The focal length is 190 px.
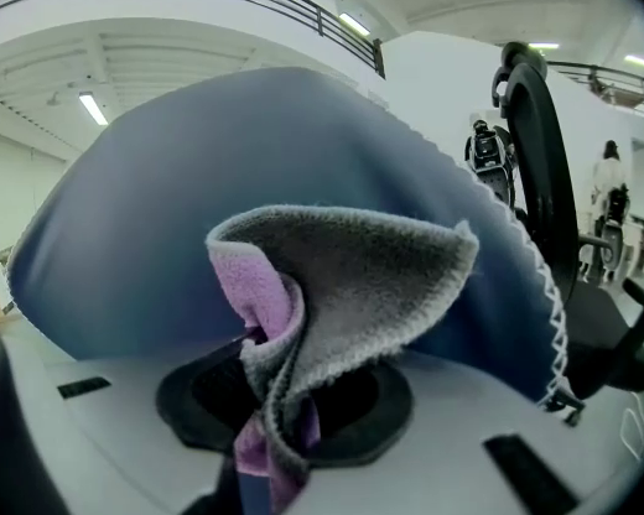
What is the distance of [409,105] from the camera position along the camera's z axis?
7.034 feet

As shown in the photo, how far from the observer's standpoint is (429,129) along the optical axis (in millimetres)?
2084

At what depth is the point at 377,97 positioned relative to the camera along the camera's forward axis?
2.177 m

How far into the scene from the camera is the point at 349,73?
1.669m

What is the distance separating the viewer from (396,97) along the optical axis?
87.05 inches

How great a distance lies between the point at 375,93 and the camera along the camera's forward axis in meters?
2.097

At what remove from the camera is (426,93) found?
6.288 feet
